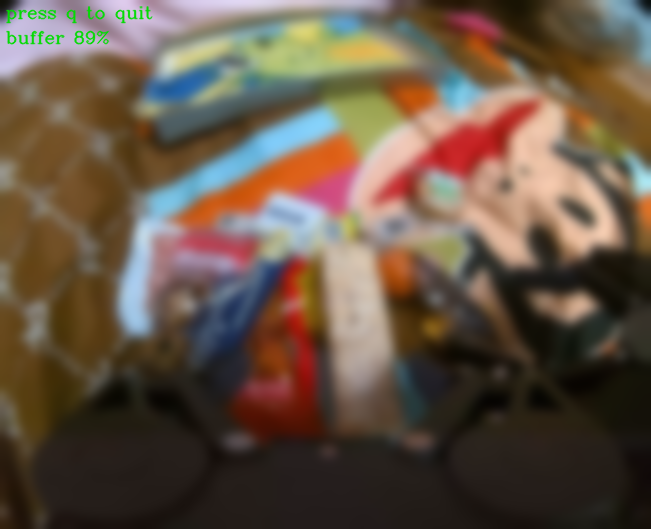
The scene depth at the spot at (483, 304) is 20.9 centimetres.
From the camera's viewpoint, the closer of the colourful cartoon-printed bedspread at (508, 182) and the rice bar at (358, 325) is the rice bar.
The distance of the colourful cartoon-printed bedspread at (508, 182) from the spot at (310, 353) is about 24.0 centimetres.
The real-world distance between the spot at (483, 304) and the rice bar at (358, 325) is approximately 10.9 centimetres.
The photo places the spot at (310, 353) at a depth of 18.2 centimetres.
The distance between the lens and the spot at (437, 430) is 6.3 centimetres.
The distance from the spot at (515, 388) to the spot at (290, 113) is 30.2 centimetres.
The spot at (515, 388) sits 7.7 centimetres from the camera.
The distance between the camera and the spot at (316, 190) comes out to 25.6 centimetres.
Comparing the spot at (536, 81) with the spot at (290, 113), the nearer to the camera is the spot at (290, 113).
